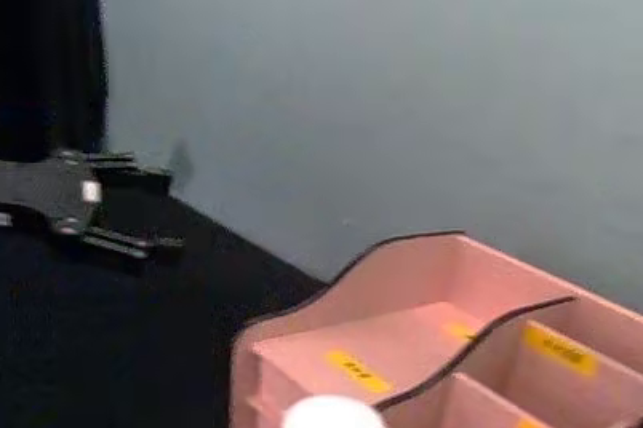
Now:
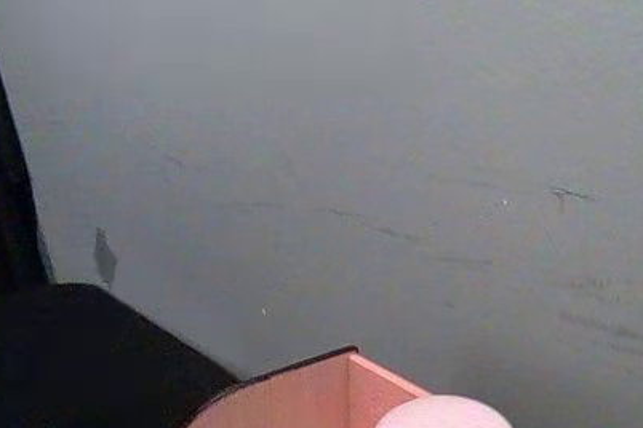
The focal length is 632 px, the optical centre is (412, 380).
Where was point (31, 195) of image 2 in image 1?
[104, 105]
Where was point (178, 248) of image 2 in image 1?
[268, 163]
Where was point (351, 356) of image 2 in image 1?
[458, 237]
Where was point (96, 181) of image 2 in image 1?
[190, 98]
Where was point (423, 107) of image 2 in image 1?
[528, 68]
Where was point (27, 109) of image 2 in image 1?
[123, 26]
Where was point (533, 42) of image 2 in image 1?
[622, 33]
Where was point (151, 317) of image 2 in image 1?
[221, 223]
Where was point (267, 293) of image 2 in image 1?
[355, 204]
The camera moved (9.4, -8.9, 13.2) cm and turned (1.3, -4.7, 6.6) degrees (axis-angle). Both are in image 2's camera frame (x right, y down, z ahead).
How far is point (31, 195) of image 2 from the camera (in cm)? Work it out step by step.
Same point in image 1: (104, 105)
Lens distortion: small
With the camera's turn undone = (104, 105) rotated by (-1.3, 4.7, -6.6) degrees = (141, 164)
Parallax in x = 141 − 31 = 110 px
Pixels from centre = 141 − 412 = -271 px
Depth = (focal length × move right − pixels from centre × move ahead) ÷ parallax = (632 × 9.4 − (-271) × 13.2) ÷ 110 = (5940.8 − (-3577.2)) ÷ 110 = 9518 ÷ 110 = 86.5 cm
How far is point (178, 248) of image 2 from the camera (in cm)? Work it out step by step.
Same point in image 1: (268, 163)
Lens distortion: small
With the camera's turn undone = (268, 163) rotated by (-1.3, 4.7, -6.6) degrees = (300, 197)
Parallax in x = 300 − 178 = 122 px
Pixels from centre = 300 − 412 = -112 px
Depth = (focal length × move right − pixels from centre × move ahead) ÷ parallax = (632 × 9.4 − (-112) × 13.2) ÷ 122 = (5940.8 − (-1478.4)) ÷ 122 = 7419.2 ÷ 122 = 60.8 cm
